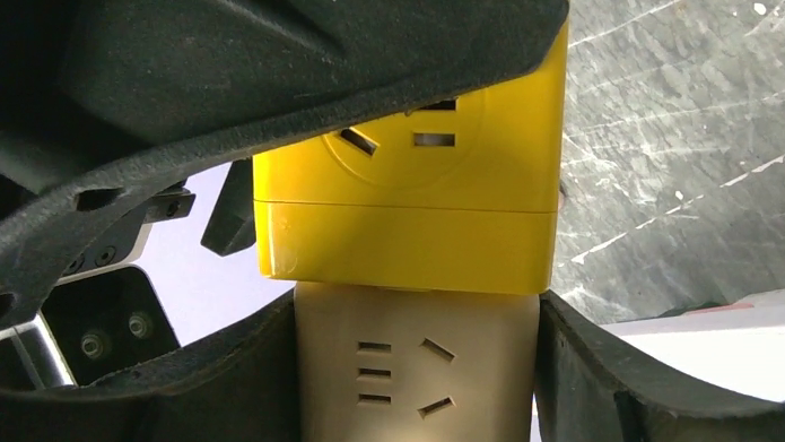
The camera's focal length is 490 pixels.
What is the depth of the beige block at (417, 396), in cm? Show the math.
Actual size ~ 5.4 cm
Edge pixels: (301, 390), (531, 402)
Size in pixels = sqrt((531 - 301)**2 + (402 - 390)**2) = 230 px
Depth = focal length * actual size / size in pixels = 490 * 5.4 / 230 = 11.5 cm
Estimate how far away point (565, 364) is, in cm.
10.3
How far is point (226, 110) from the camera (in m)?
0.081
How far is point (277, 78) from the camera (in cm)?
8.0
